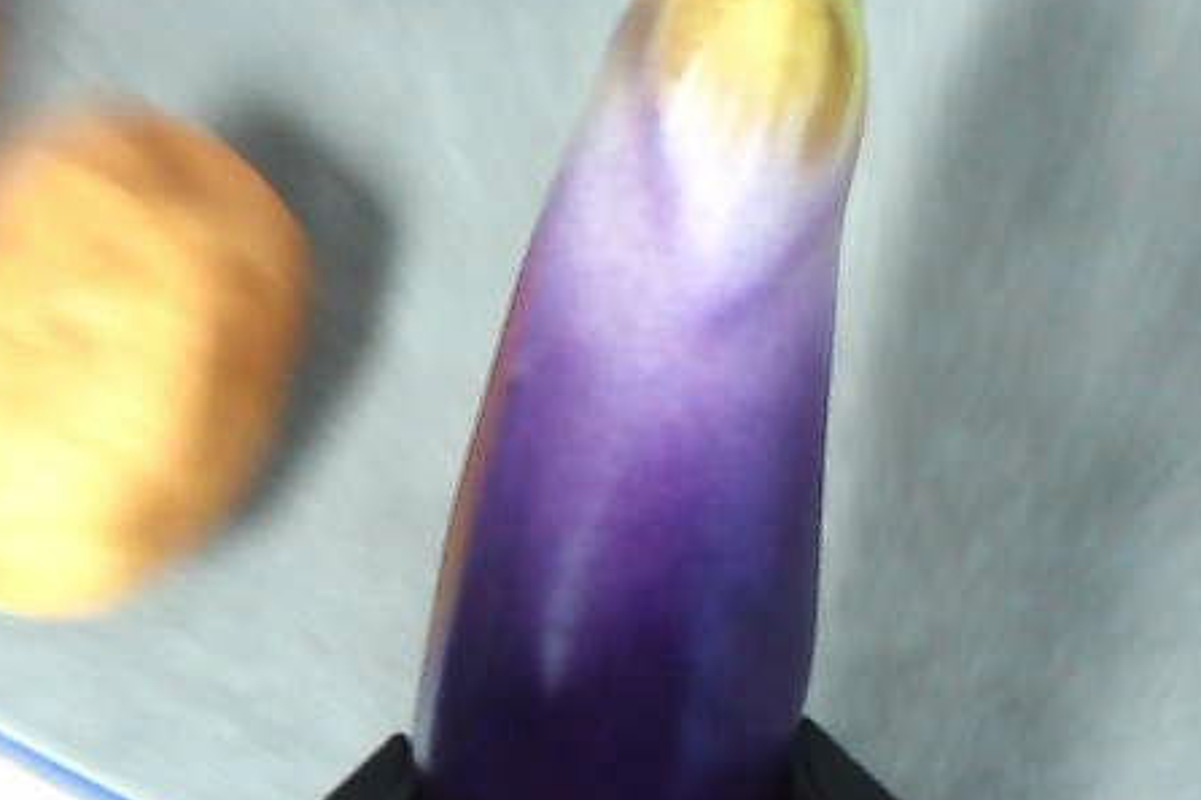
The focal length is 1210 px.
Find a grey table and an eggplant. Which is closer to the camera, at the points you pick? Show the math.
Grey table: pixel (1113, 375), depth ≈ 21.6 cm
Eggplant: pixel (658, 513), depth ≈ 9.3 cm
Comparison: 9.3 < 21.6
Answer: eggplant
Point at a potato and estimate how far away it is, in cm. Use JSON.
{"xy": [90, 359], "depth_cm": 20.1}
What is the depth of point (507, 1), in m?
0.235
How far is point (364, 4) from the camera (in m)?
0.241
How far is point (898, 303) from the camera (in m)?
0.222
